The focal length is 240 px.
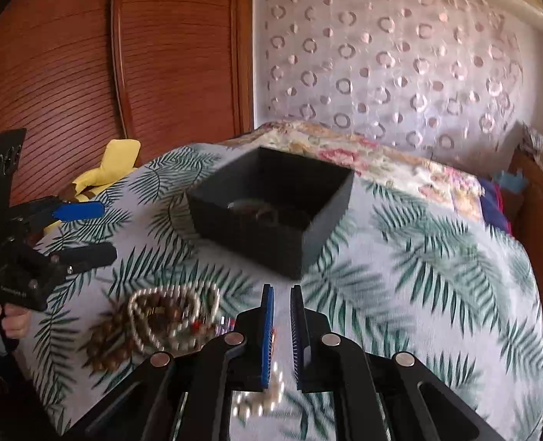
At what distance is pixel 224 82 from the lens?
1.154 m

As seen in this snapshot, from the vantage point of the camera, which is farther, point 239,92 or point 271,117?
point 271,117

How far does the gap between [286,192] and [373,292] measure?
166 mm

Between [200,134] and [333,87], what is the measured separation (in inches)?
51.76

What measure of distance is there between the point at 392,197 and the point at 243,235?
0.742ft

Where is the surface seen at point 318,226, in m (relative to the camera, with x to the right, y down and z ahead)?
(0.038, 0.005, 0.190)

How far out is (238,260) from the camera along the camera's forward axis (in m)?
0.226

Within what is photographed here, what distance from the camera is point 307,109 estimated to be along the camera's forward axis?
203.9cm

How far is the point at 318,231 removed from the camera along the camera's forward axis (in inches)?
7.70

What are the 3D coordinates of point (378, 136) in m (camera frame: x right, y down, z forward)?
(0.918, -0.749, 1.844)

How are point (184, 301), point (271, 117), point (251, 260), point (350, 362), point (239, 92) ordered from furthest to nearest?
point (271, 117) > point (239, 92) > point (251, 260) > point (184, 301) > point (350, 362)

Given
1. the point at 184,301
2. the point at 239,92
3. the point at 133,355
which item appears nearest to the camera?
the point at 133,355

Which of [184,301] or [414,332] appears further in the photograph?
[184,301]

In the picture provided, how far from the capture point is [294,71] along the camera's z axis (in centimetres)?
187.6

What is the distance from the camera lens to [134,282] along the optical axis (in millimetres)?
204

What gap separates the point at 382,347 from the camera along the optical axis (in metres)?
0.148

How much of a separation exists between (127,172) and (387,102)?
1.911 meters

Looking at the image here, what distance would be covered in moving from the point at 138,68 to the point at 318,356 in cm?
105.6

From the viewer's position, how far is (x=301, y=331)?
8.2 cm

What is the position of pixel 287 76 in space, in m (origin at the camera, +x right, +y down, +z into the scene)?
(0.135, -1.354, 1.936)

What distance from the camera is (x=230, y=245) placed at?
0.745ft

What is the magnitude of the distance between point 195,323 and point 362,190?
27.4 centimetres

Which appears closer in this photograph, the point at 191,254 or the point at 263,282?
the point at 263,282
